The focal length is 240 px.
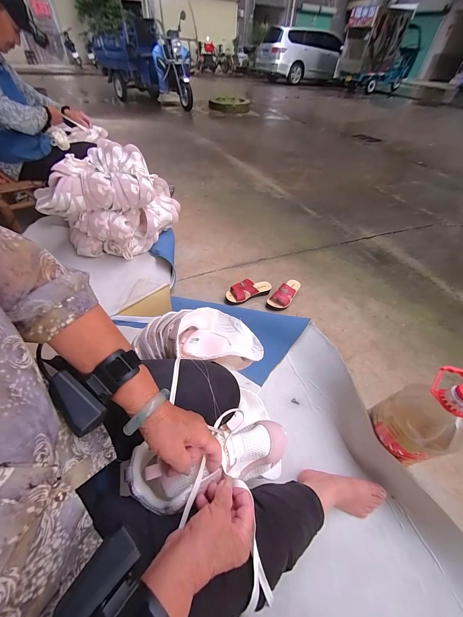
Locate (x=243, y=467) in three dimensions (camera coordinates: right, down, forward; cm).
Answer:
(1.8, 23.6, 34.7)

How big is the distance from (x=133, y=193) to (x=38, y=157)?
54.1cm

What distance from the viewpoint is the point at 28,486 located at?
0.529ft

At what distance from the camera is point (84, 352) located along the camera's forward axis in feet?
0.861

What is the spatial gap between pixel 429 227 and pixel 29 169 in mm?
2478

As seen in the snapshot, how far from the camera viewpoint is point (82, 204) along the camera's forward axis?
96.4cm

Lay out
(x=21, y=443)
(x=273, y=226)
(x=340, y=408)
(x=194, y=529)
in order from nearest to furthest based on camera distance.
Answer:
(x=21, y=443) → (x=194, y=529) → (x=340, y=408) → (x=273, y=226)

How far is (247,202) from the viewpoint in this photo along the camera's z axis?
1.820 meters

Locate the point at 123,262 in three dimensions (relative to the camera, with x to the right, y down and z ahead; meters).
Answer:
(-0.537, -0.227, 1.160)

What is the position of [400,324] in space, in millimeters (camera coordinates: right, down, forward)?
(761, 70, 1082)

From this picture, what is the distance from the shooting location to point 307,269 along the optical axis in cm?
129.1

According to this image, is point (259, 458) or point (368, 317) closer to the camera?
point (259, 458)

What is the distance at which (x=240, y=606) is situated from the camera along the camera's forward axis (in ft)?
0.863

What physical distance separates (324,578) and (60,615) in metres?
0.562

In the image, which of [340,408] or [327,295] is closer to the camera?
[340,408]

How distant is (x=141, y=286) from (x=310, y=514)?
0.946 metres

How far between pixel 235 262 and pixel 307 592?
1.158 metres

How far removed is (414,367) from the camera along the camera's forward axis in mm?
917

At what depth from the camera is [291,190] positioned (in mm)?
2105

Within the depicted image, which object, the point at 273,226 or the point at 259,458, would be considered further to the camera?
the point at 273,226

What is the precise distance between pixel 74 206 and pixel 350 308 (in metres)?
1.270

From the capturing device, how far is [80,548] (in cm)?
23.8

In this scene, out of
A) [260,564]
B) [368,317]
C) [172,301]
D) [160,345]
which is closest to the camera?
[260,564]
